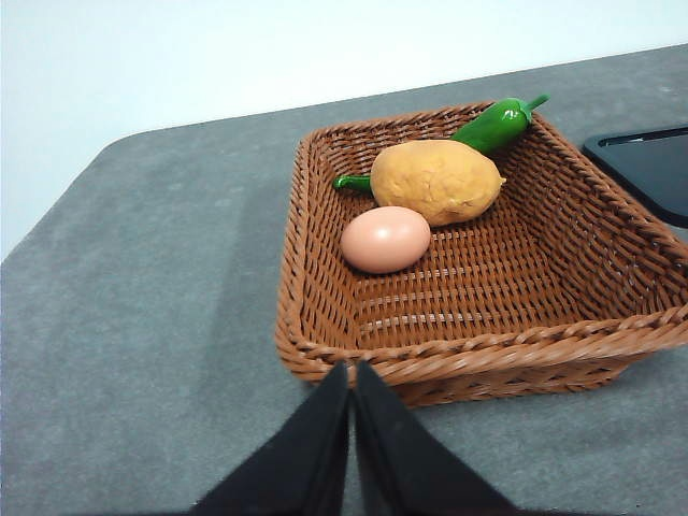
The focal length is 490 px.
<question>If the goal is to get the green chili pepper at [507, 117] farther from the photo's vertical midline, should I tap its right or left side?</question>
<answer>Left</answer>
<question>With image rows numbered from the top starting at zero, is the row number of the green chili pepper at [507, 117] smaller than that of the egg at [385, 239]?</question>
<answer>Yes</answer>
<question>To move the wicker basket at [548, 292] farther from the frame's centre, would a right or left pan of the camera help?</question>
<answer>Left</answer>
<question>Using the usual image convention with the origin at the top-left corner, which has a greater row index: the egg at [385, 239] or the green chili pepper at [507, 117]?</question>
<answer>The egg</answer>
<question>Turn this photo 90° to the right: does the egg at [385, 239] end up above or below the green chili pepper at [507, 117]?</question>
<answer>Above</answer>
